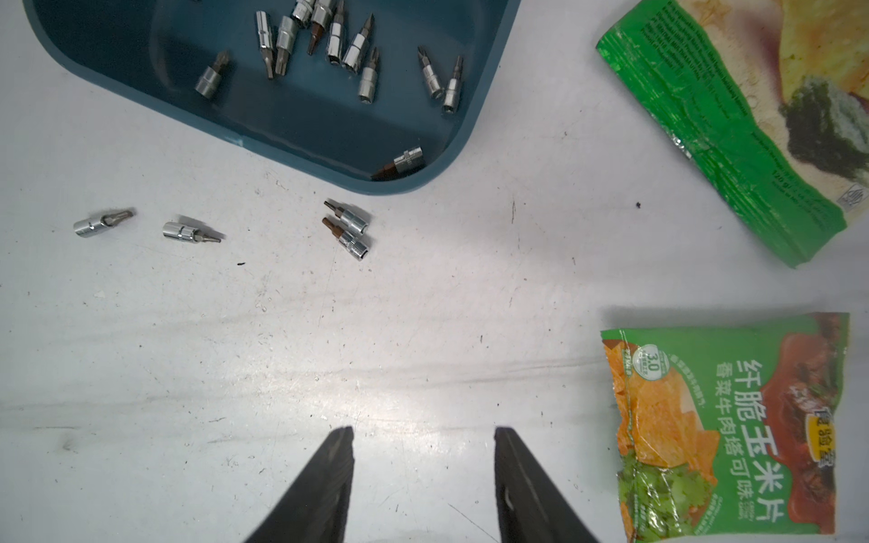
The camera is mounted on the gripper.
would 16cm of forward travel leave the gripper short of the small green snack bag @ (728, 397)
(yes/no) No.
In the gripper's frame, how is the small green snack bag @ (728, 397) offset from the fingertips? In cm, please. 18.5cm to the right, 6.0cm down, 7.4cm forward.
